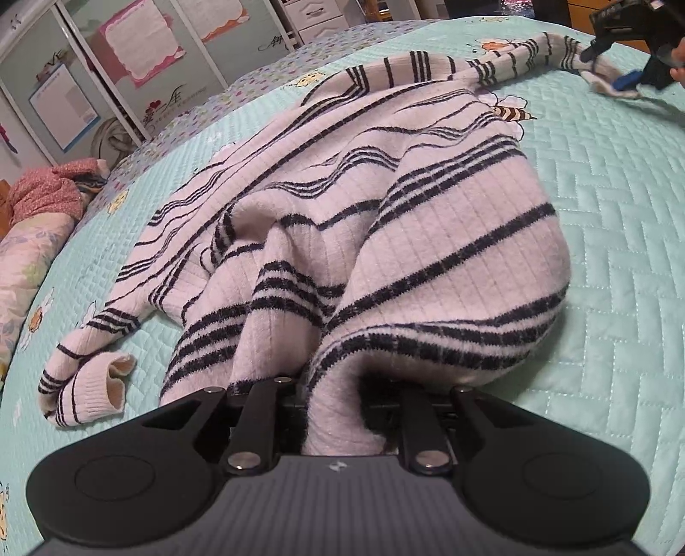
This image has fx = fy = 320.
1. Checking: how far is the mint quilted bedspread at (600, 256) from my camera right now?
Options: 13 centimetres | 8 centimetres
13 centimetres
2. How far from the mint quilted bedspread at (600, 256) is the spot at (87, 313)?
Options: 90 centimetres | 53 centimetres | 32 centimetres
53 centimetres
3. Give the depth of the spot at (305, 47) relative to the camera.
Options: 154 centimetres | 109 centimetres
109 centimetres
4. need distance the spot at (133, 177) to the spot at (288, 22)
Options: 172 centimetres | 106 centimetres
172 centimetres
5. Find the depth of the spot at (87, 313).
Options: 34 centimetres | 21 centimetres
34 centimetres
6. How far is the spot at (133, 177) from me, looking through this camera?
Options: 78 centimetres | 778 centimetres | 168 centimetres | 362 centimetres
78 centimetres
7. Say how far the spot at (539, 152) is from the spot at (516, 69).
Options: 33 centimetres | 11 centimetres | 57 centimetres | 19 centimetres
19 centimetres
